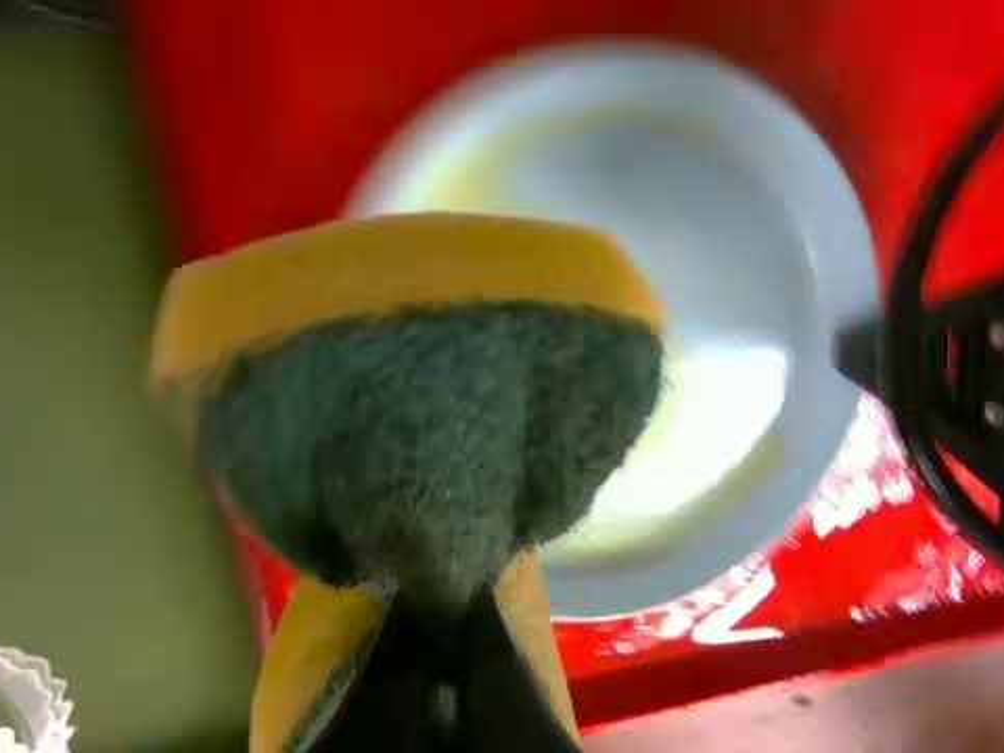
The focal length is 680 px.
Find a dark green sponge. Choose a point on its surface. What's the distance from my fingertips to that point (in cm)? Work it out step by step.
Where the fingertips would meet: at (445, 618), depth ≈ 9.5 cm
Dark green sponge: at (419, 431), depth ≈ 7.7 cm
Forward = object depth − fingertip depth = 7.7 − 9.5 = -1.8 cm
Right of the fingertips ≈ -0.3 cm
Down from the fingertips ≈ -2.8 cm
Distance = √(forward² + right² + down²) = √((-1.8)² + (-0.3)² + (-2.8)²) = 3.3 cm
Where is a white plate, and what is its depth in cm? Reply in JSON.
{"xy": [624, 137], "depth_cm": 22.2}
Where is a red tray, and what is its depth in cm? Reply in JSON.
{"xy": [289, 82], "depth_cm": 20.4}
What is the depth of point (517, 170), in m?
0.22
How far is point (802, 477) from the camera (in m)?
0.25
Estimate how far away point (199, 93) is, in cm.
20.0
